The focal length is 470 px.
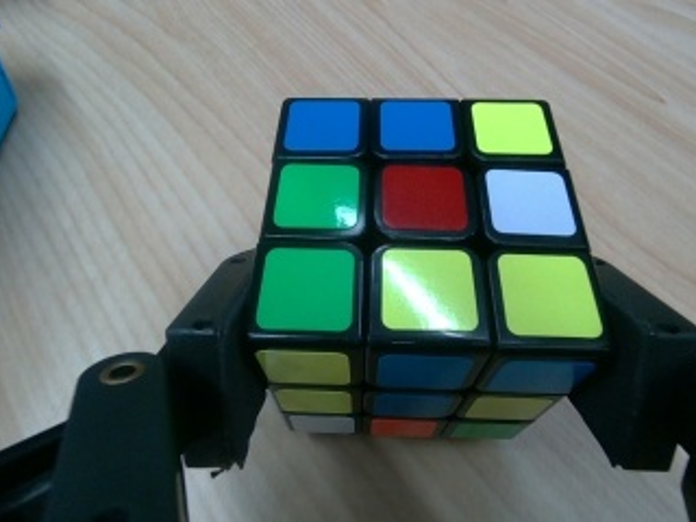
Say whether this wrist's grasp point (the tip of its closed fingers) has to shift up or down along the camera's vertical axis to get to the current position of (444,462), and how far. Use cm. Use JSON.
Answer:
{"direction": "down", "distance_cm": 4.3}

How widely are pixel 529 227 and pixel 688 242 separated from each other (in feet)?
0.374

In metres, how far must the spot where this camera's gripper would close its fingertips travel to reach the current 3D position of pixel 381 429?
0.033

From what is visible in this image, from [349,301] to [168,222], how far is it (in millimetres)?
105

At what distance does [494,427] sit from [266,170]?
0.374 ft

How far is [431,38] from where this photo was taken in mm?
216

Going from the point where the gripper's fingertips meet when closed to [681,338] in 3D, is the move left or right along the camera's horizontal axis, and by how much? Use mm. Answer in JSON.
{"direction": "right", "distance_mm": 34}

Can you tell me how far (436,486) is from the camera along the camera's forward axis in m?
0.116

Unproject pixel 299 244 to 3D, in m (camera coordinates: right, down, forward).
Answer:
(-0.008, -0.003, 0.078)

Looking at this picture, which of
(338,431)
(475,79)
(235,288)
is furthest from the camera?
(475,79)

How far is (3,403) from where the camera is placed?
12.6 centimetres

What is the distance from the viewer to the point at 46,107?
0.187 m

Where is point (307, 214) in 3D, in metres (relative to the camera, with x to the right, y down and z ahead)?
(-0.007, -0.008, 0.081)

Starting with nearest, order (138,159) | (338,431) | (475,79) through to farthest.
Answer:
1. (338,431)
2. (138,159)
3. (475,79)

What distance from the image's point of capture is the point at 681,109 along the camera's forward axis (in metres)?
0.192

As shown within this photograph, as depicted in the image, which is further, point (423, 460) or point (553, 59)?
point (553, 59)

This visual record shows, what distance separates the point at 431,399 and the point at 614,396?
29 millimetres

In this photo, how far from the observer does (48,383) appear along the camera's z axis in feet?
0.423

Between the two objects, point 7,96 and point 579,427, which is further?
point 7,96

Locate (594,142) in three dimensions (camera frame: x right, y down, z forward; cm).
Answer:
(9.6, -4.6, 18.1)

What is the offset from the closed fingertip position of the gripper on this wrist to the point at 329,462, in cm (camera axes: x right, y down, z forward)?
(-1.7, 4.2, 0.7)

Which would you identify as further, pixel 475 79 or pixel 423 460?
pixel 475 79

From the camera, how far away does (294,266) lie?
0.250ft

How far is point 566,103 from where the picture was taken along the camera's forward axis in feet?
0.633

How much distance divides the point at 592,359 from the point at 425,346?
26mm

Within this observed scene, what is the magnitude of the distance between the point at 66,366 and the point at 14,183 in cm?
7.6

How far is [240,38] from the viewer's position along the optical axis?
213 mm
